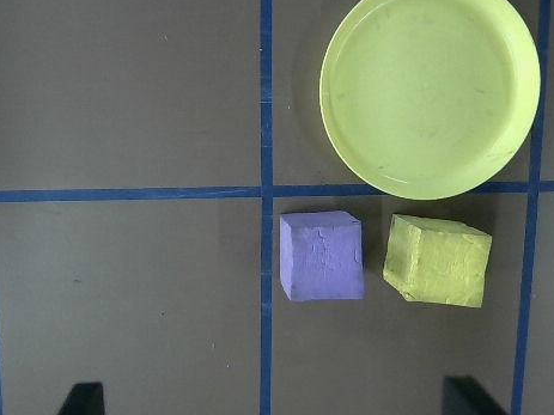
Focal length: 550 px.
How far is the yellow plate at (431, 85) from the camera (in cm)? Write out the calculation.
Actual span: about 18.4 cm
Edges: (320, 86), (540, 86)
Span in pixels = 540 - 320 = 220 px
Distance from the camera = focal length * actual span / span in pixels = 550 * 18.4 / 220 = 46.0 cm
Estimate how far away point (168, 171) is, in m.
0.475
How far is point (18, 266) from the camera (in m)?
0.482
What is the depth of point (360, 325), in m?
0.504
